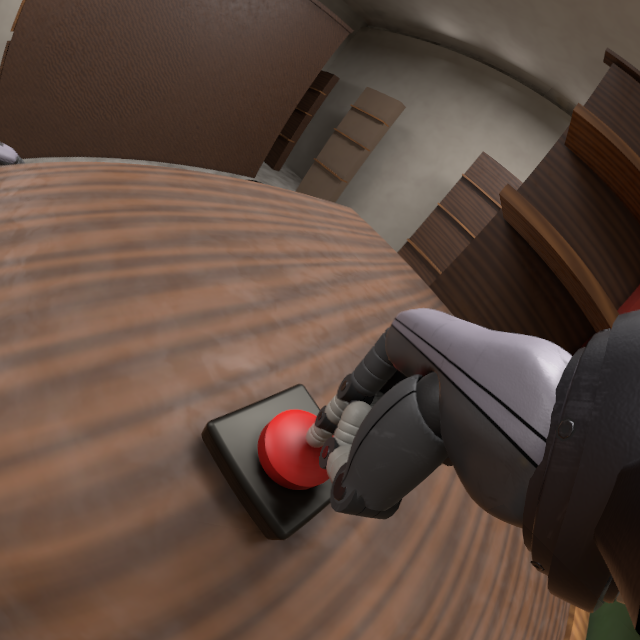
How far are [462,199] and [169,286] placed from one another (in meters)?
2.744

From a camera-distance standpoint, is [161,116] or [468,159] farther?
[468,159]

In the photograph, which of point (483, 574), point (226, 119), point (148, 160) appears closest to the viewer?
point (483, 574)

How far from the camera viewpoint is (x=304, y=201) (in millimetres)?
625

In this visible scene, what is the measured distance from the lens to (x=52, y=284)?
15.4 cm

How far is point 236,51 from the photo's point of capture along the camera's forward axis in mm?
1566

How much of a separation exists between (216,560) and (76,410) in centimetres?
13.0

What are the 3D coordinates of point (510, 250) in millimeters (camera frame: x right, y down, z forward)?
(692, -253, 801)

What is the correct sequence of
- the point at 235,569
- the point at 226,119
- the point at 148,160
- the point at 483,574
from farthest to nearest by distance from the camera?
the point at 226,119
the point at 148,160
the point at 483,574
the point at 235,569

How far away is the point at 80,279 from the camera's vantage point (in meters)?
0.176

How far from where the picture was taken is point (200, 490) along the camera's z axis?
14.0cm

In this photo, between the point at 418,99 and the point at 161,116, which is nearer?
the point at 161,116

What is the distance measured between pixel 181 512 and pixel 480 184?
2891 millimetres

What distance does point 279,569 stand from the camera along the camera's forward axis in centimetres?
12.5

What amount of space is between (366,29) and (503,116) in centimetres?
306.8

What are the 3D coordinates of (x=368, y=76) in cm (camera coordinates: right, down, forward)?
(76.7, -385.3, 304.9)

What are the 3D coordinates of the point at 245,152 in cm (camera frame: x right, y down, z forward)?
(-86.6, -194.8, 267.7)

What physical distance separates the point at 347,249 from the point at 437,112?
3.616 meters

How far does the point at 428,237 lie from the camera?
2.520 m

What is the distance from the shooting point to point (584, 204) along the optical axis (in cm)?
57.0

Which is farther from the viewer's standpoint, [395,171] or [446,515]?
[395,171]

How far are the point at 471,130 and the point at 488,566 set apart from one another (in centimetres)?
382.4

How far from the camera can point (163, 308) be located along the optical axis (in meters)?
0.217
